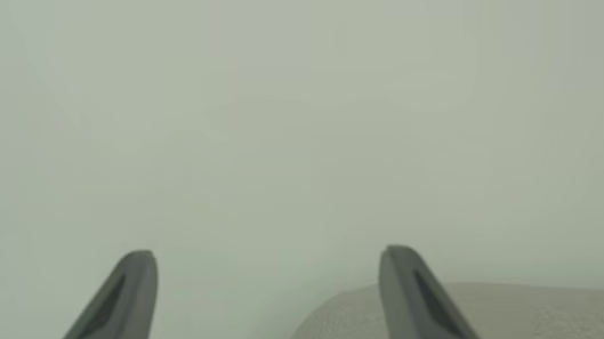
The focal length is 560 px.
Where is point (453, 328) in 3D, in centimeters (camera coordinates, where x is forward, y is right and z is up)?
(8.6, 2.3, -2.4)

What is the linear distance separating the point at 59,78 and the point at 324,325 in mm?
306

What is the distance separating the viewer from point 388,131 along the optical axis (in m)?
0.510

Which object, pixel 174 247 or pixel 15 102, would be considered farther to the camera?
pixel 174 247

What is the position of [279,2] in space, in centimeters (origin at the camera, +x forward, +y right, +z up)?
(46.4, -1.8, 13.0)

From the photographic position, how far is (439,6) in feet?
1.540

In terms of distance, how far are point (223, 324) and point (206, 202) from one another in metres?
0.148

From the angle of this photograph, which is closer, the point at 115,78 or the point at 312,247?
the point at 115,78

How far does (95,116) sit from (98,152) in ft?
0.109

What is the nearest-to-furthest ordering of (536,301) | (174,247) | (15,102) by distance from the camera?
(536,301) < (15,102) < (174,247)

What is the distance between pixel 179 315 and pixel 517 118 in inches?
14.80

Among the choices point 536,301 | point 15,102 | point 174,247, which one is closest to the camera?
point 536,301

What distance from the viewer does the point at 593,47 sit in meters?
0.487

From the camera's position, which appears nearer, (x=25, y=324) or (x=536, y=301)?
(x=536, y=301)

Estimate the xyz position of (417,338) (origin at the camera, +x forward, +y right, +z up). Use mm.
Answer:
(83, 17, -25)

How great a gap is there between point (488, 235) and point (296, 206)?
0.184m

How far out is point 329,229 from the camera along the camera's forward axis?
548 millimetres

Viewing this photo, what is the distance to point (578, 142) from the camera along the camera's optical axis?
52.0cm

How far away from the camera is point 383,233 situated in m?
0.549

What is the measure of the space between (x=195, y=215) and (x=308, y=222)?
109 mm

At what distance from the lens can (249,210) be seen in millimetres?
537

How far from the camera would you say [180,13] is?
0.464 metres

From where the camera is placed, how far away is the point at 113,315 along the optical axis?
0.270 ft
